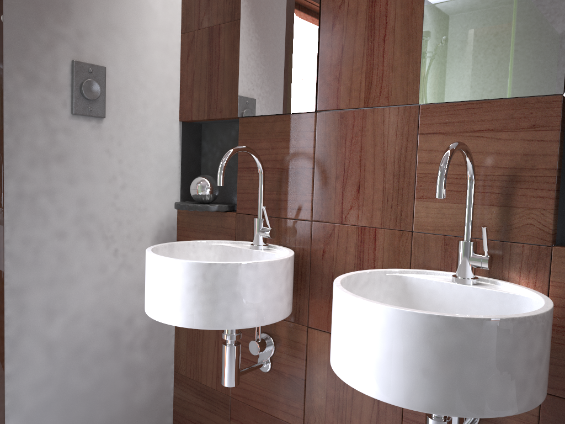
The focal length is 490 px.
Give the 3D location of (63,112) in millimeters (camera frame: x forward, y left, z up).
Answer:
(1485, 666, 302)

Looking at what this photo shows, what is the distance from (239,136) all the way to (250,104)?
0.36 ft

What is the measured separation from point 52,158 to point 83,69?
11.5 inches

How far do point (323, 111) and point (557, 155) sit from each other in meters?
0.63

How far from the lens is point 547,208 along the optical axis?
1.04m

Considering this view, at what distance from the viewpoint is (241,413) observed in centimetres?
166

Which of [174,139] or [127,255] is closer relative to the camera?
[127,255]

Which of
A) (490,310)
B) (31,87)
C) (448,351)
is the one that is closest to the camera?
(448,351)

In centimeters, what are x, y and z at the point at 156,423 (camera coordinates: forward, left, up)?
(184, 47, -80)

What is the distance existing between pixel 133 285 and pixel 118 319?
12 cm

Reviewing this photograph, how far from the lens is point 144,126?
171 centimetres

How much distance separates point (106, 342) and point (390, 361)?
3.77 feet

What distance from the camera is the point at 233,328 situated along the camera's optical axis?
120 cm

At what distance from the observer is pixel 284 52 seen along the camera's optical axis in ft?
4.85

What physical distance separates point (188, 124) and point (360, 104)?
2.55ft

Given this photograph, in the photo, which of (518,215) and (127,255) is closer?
(518,215)

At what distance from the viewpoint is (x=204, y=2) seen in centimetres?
171

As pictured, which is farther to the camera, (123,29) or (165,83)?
(165,83)

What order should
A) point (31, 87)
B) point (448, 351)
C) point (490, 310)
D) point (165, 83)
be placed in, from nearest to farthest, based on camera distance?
point (448, 351) → point (490, 310) → point (31, 87) → point (165, 83)

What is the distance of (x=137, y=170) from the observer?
1697 mm

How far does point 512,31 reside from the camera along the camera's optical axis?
42.1 inches

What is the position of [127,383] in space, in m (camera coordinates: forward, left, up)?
(1.73, 0.55, -0.61)

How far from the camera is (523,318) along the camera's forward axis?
798mm
